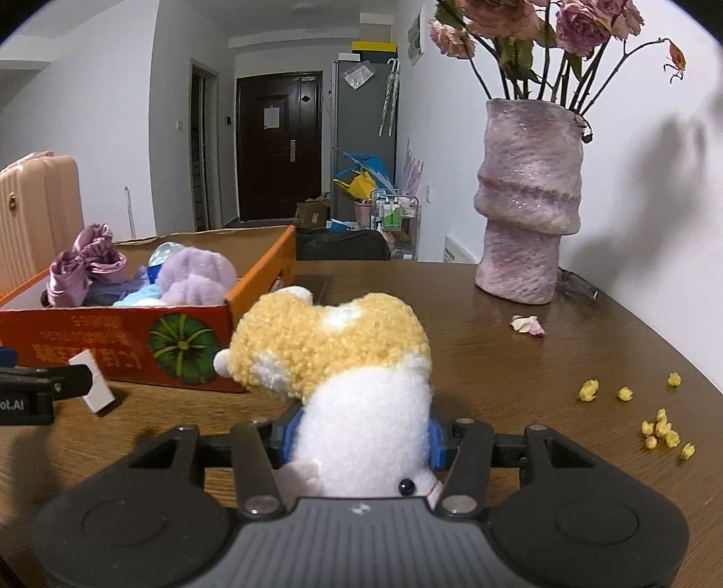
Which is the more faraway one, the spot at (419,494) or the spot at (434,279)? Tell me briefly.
The spot at (434,279), by depth.
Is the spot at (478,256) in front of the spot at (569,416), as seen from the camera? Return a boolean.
false
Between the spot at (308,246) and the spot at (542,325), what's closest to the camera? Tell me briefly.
Going with the spot at (542,325).
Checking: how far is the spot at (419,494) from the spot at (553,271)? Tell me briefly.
Somewhere around 36.6 centimeters.
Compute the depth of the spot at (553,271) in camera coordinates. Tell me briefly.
About 36.3 centimeters.
